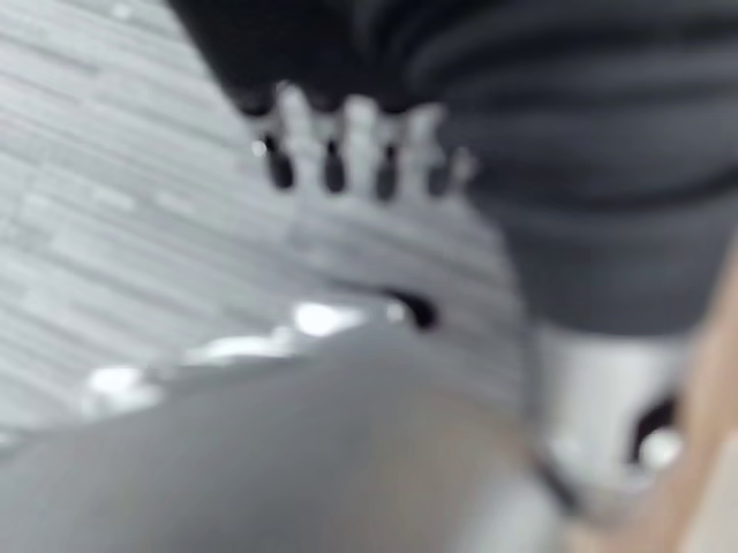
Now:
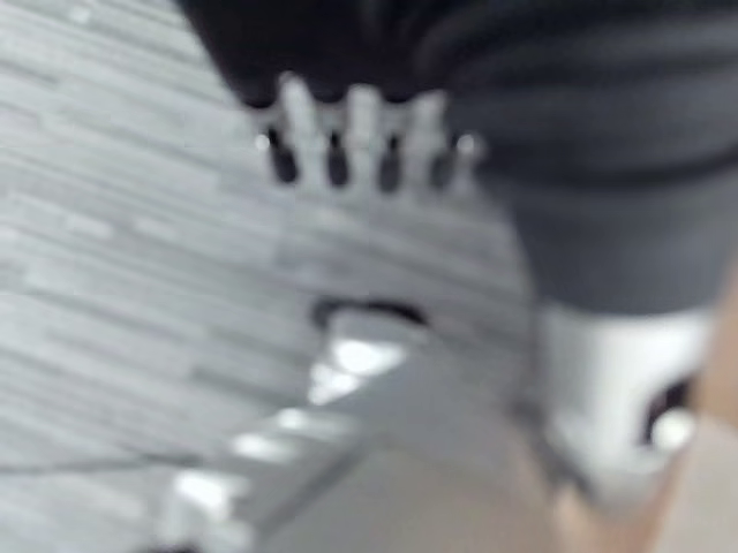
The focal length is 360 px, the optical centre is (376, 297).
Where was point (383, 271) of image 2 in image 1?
[393, 258]
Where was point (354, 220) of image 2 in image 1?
[368, 206]
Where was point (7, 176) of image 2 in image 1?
[43, 150]
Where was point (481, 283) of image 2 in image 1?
[493, 276]
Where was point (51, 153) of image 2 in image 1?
[84, 130]
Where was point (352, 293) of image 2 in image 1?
[361, 278]
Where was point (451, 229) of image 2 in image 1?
[465, 220]
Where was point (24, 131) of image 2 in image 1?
[61, 109]
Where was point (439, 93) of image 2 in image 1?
on the gripper
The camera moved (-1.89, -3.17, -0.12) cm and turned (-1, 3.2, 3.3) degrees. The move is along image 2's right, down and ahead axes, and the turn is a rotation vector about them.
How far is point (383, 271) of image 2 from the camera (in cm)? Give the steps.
Same point in image 1: (393, 258)
Lens distortion: small
With the camera's turn undone = (393, 258) rotated by (1, -3.2, -3.3) degrees = (370, 251)
Parallax in y = 251 − 271 = -20 px
Pixels from centre = 251 − 297 = -46 px
Depth = (focal length × move down − pixels from centre × move ahead) ÷ parallax = (360 × (-3.17) − (-46) × (-0.12)) ÷ (-20) = (-1141.2 − 5.52) ÷ (-20) = -1146.72 ÷ (-20) = 57.3 cm
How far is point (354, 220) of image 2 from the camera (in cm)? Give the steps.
Same point in image 1: (368, 206)
Lens distortion: small
With the camera's turn undone = (368, 206) rotated by (1, -3.2, -3.3) degrees = (342, 200)
Parallax in y = 200 − 220 = -20 px
Pixels from centre = 200 − 297 = -97 px
Depth = (focal length × move down − pixels from centre × move ahead) ÷ parallax = (360 × (-3.17) − (-97) × (-0.12)) ÷ (-20) = (-1141.2 − 11.64) ÷ (-20) = -1152.84 ÷ (-20) = 57.6 cm
